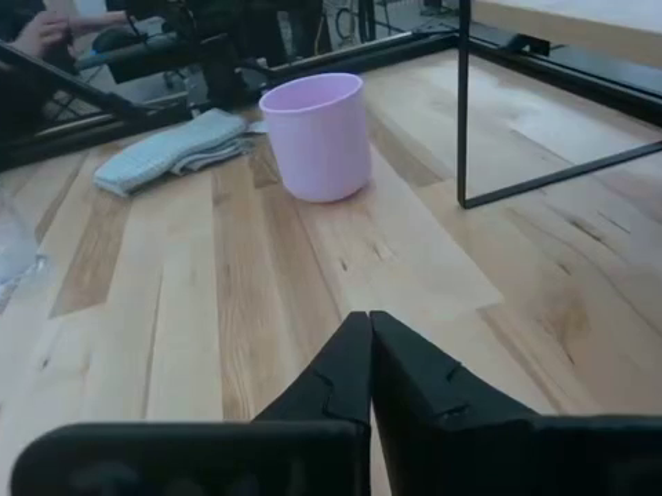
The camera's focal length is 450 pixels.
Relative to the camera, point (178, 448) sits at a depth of 3.5cm.
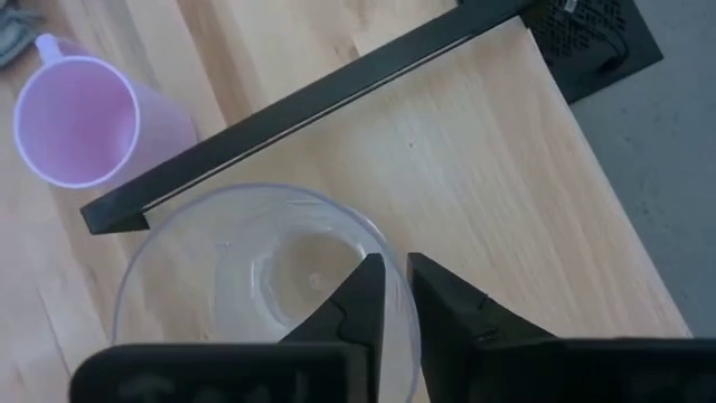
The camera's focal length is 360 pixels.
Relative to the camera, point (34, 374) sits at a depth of 32.6cm.
